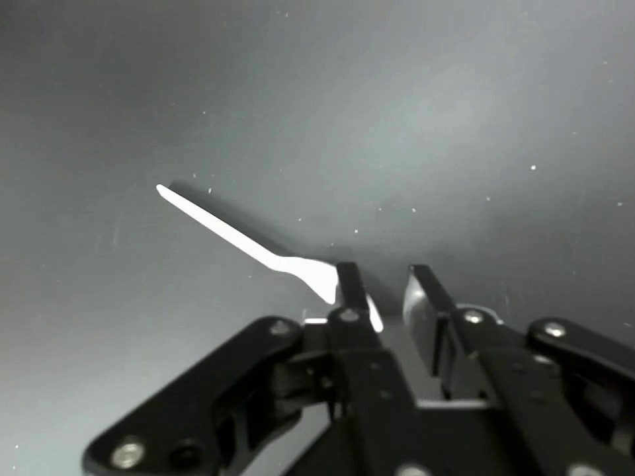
Query: Find the distance between the point at column 182, row 44 and the camera. Answer in a sentence.
Result: The camera sees the point at column 182, row 44 at a depth of 26.7 cm.
Query: The point at column 239, row 279 is how far from the point at column 182, row 44? Answer in a sentence.
Result: From the point at column 182, row 44 to the point at column 239, row 279 it is 13.4 cm.
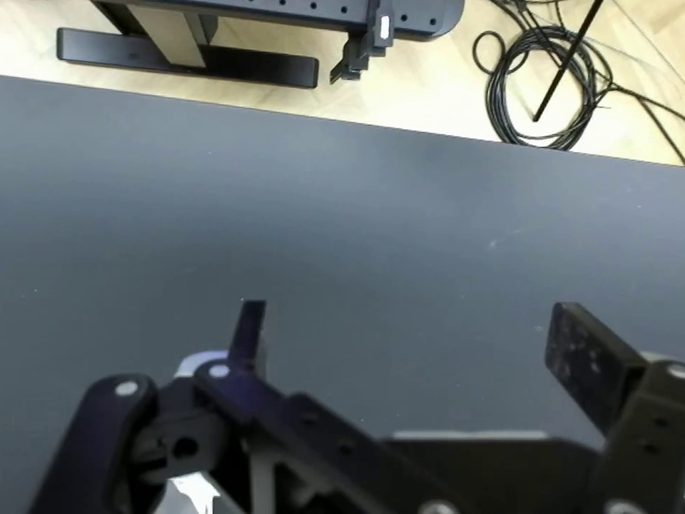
Query: Find the distance between the point at column 173, row 335 and the camera. Answer in a sentence.
Result: The camera sees the point at column 173, row 335 at a depth of 59.5 cm.
Query: The point at column 173, row 335 is how far from the point at column 23, row 472? Answer in a sentence.
Result: From the point at column 23, row 472 to the point at column 173, row 335 it is 23.9 cm.
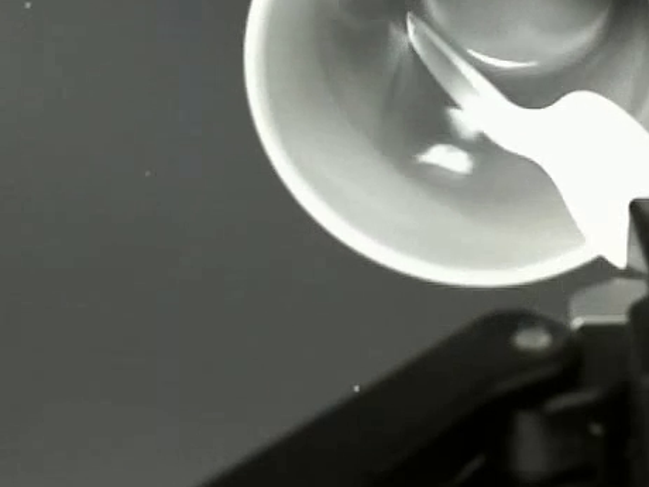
Query: Find the distance between the point at column 72, row 249 and the camera. Answer in a sentence.
Result: The camera sees the point at column 72, row 249 at a depth of 38.0 cm.
Query: The point at column 14, row 163 is how far from the point at column 72, row 249? Answer in a sentence.
Result: From the point at column 72, row 249 to the point at column 14, row 163 it is 3.5 cm.
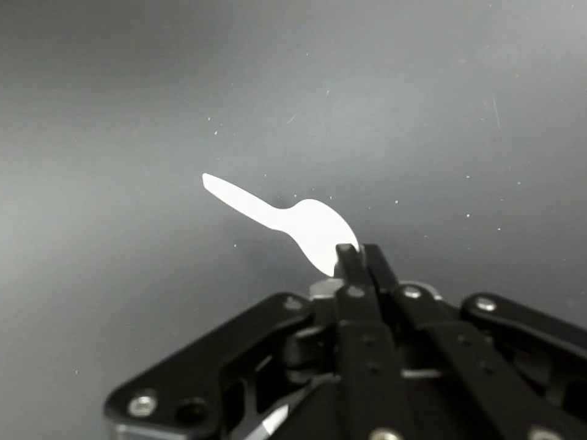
Query: Find the distance between the point at column 540, row 145 and the camera. Answer in a sentence.
Result: The camera sees the point at column 540, row 145 at a depth of 35.8 cm.
Query: The point at column 540, row 145 is how far from the point at column 99, row 253? Answer in a sentence.
Result: From the point at column 99, row 253 to the point at column 540, row 145 it is 37.3 cm.
